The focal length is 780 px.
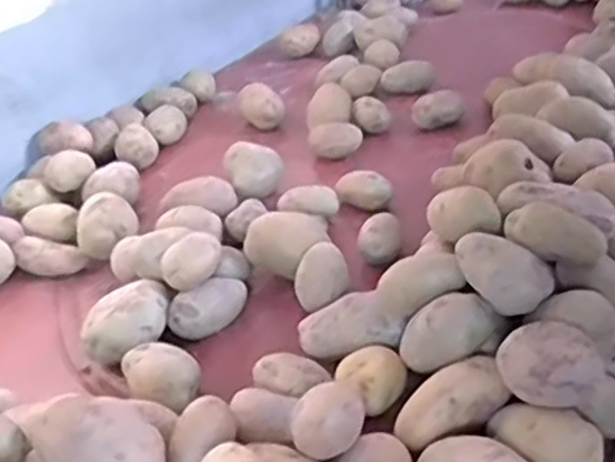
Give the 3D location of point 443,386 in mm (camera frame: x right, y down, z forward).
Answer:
(100, 115, 564)

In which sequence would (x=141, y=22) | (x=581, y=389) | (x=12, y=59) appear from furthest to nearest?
(x=141, y=22), (x=12, y=59), (x=581, y=389)

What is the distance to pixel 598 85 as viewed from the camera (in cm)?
81.6

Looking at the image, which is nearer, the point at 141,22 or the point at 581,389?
the point at 581,389

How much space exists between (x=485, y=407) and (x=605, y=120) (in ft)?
1.059

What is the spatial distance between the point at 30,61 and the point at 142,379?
0.493 metres

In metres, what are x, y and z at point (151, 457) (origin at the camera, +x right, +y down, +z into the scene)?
(-0.103, 0.151, 0.530)

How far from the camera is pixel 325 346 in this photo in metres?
0.665

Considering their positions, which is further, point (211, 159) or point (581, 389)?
point (211, 159)

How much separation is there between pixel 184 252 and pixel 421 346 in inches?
9.54

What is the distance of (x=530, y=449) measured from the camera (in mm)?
530

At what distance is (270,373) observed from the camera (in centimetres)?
63.6

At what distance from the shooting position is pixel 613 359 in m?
0.594

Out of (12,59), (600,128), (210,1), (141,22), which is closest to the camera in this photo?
(600,128)

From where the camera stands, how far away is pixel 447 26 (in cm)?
139.4

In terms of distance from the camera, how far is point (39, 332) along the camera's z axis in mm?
776

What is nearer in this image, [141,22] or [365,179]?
[365,179]

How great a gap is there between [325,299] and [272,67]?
69.6 centimetres

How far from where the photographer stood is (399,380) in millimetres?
623

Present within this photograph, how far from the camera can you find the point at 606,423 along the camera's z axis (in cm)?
55.7

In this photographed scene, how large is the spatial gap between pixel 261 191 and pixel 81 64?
0.313m

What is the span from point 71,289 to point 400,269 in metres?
0.376

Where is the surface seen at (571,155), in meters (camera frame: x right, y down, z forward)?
(0.245, -0.070, 0.703)
